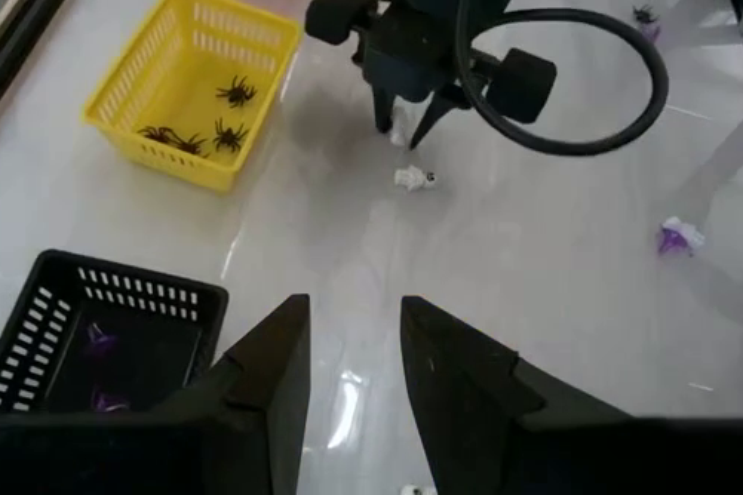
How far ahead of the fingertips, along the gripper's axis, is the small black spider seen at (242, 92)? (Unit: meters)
0.326 m forward.
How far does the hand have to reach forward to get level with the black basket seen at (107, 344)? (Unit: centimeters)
16.7 cm in the pointing direction.
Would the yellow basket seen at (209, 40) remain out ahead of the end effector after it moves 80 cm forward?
no
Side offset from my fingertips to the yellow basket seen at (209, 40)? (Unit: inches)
About 3.9 in left, I think.
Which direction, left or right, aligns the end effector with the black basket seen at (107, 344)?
Left, I think.
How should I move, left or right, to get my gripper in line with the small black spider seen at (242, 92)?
Left!
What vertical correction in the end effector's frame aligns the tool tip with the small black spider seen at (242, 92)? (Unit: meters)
Move the gripper 0.029 m up.
